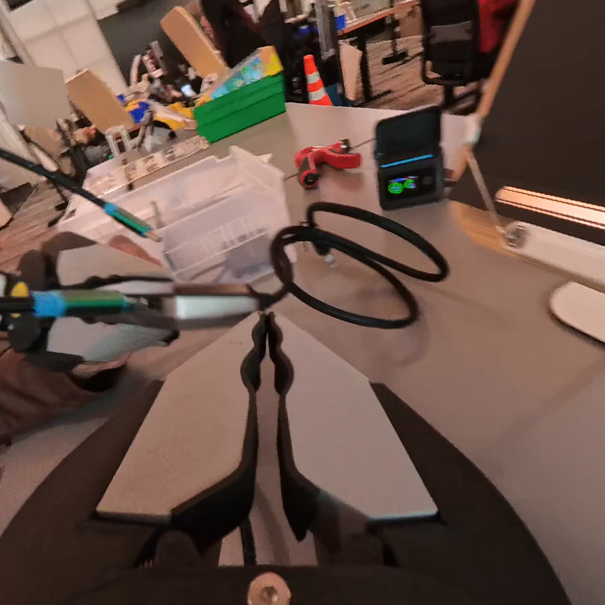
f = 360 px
I want the one farther from the camera, the surface at [23, 236] or the surface at [508, 368].
The surface at [23, 236]

Quick one: depth of the surface at [521, 141]?
22.4 cm

Okay, how far behind the surface at [298, 228] does the surface at [446, 238] sit?
11.1 cm

Range to the surface at [299, 307]?
36.9 cm

I need to know: is the surface at [173, 233] over 60 cm from the camera? (yes/no)
No

how far between the surface at [521, 141] and the surface at [508, 368]
13.7 cm

